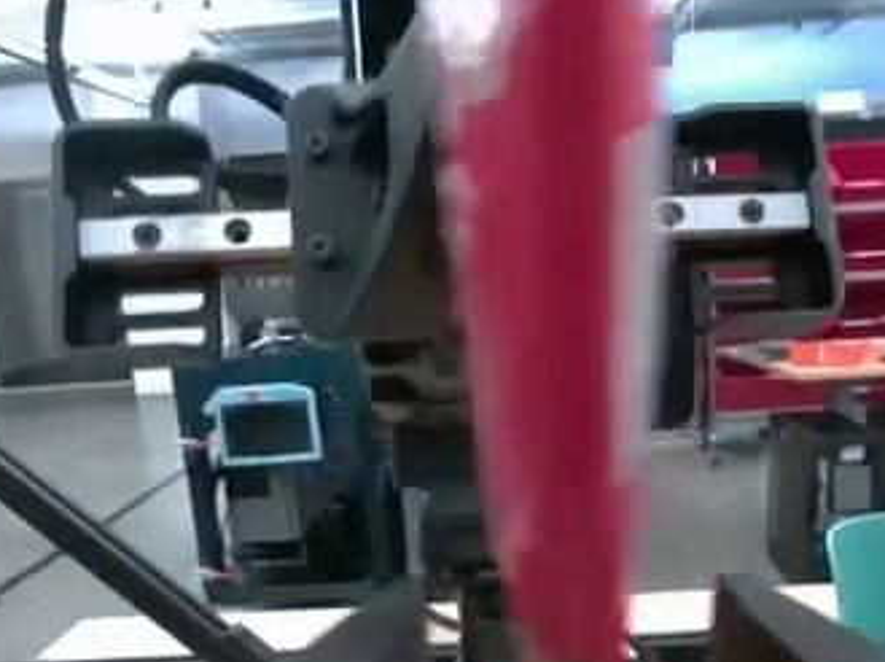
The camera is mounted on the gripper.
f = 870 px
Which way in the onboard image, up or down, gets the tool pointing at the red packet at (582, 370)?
Up

